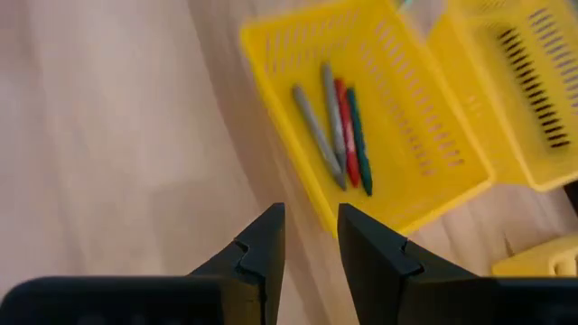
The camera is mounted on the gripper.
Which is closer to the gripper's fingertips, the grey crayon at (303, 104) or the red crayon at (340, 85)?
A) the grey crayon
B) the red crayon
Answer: A) the grey crayon
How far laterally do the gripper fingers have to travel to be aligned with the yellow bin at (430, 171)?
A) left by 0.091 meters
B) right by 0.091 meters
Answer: B) right by 0.091 meters
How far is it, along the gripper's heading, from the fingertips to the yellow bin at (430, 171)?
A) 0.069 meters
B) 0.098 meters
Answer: B) 0.098 meters
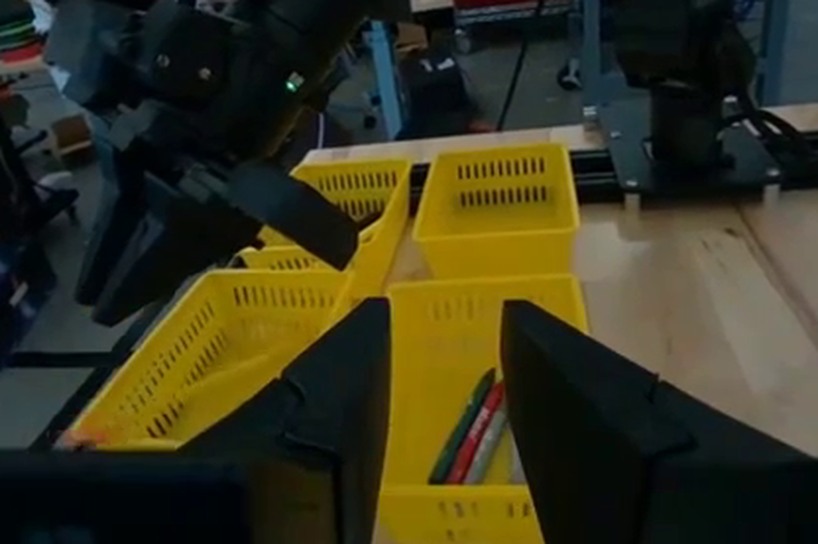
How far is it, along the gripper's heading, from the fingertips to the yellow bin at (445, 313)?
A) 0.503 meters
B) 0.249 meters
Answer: B) 0.249 meters
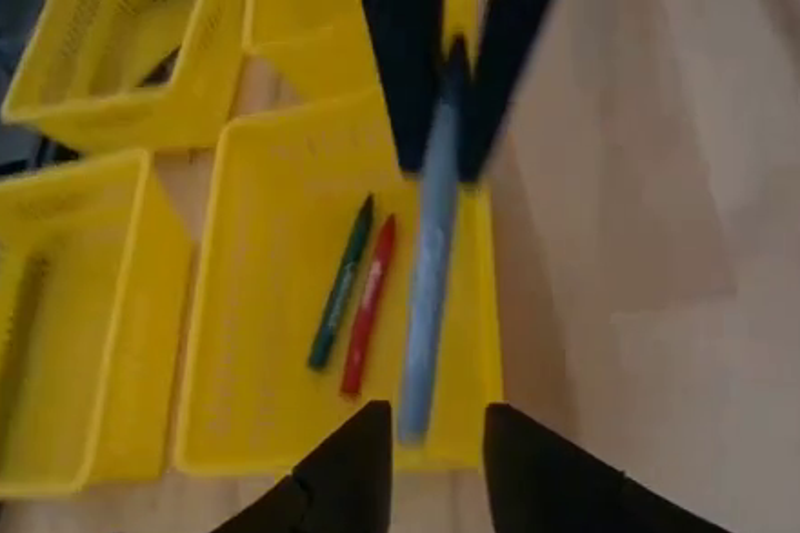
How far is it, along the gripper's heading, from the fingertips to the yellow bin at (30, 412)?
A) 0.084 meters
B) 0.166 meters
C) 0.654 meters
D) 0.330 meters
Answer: B) 0.166 meters
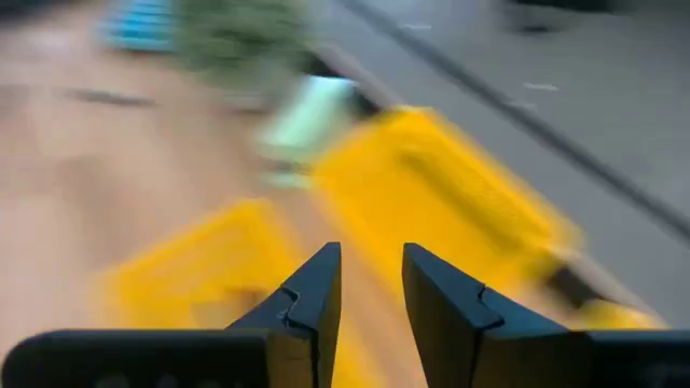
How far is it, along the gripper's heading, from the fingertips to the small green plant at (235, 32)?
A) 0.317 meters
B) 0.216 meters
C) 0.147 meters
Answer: B) 0.216 meters
